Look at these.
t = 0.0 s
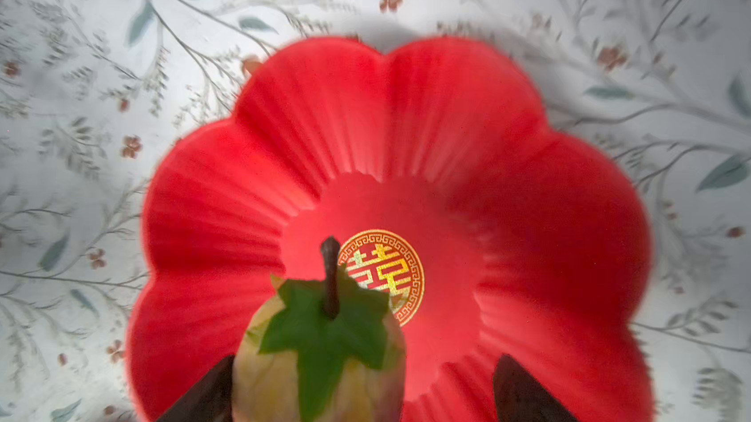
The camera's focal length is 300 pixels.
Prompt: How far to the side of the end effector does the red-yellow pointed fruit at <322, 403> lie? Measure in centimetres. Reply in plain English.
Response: Laterally, the red-yellow pointed fruit at <322, 403> lies away from the gripper tips by 1.1 centimetres to the left.

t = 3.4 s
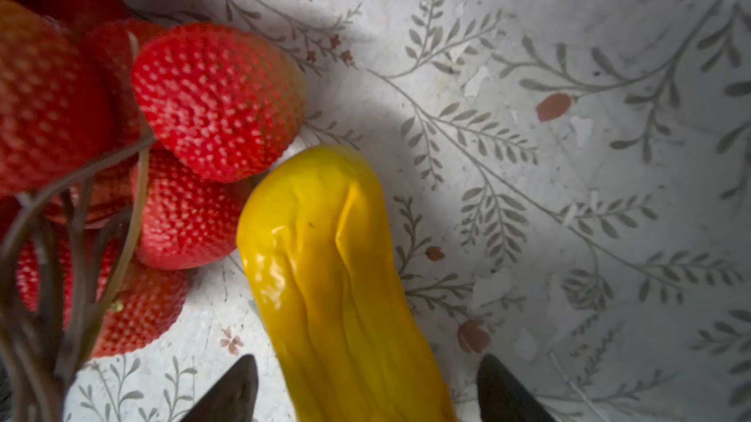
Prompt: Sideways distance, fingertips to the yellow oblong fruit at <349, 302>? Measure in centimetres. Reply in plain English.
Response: I need to move sideways to line up with the yellow oblong fruit at <349, 302>, and the move is 0.4 centimetres to the left.

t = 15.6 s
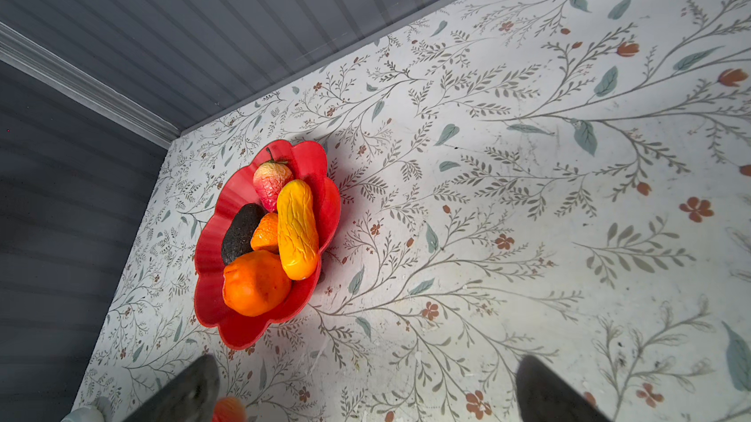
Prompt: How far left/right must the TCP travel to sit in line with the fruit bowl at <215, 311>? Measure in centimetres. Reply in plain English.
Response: In the left-right direction, the fruit bowl at <215, 311> is displaced from the claw by 19.3 centimetres to the left.

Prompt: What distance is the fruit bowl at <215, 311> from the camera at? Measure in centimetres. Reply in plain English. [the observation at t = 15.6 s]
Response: Relative to the camera, the fruit bowl at <215, 311> sits at a depth of 38.3 centimetres.

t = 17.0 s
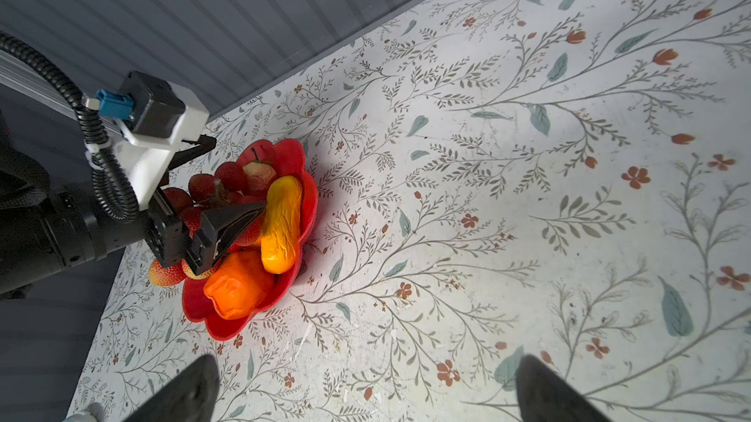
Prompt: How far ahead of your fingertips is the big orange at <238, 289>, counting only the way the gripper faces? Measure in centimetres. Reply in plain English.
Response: Only counting the approach direction, the big orange at <238, 289> is forward of the fingertip plane by 19.8 centimetres.

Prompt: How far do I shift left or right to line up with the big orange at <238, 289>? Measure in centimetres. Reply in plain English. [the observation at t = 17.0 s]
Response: Taken left-right from the claw, the big orange at <238, 289> is located 14.3 centimetres to the left.

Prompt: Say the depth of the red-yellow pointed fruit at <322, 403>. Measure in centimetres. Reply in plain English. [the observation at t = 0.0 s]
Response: The z-distance from the camera to the red-yellow pointed fruit at <322, 403> is 7.4 centimetres.

